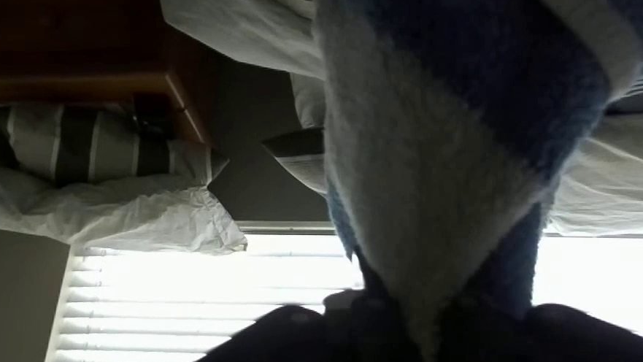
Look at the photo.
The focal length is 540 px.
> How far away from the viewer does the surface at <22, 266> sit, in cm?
147.9 cm
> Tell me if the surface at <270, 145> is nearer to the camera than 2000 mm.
Yes
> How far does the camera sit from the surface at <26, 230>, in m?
1.102 m
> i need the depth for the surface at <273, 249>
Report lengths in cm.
146.9 cm
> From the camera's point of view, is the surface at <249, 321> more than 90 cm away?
Yes
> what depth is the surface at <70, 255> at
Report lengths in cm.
149.5 cm
